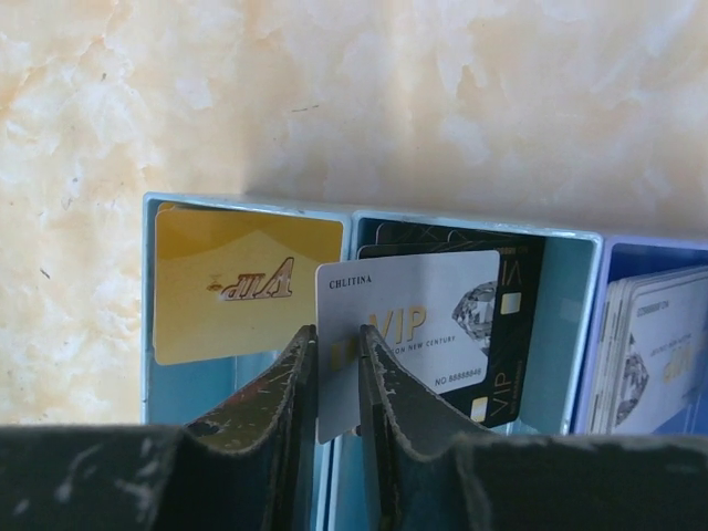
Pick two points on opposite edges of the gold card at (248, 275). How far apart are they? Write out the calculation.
Physical size ≈ 5.2 cm
Opposite edges: (247, 353), (249, 213)
Size in the image = sqrt((249 - 247)^2 + (353 - 213)^2) = 140 px
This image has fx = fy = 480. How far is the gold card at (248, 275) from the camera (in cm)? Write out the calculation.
Depth = focal length * physical size / size in the image = 480 * 5.2 / 140 = 17.8 cm
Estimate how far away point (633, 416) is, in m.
0.155
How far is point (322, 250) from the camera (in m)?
0.184
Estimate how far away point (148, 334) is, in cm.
16.7
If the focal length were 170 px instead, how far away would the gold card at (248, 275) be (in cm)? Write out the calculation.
Depth = focal length * physical size / size in the image = 170 * 5.2 / 140 = 6.3 cm
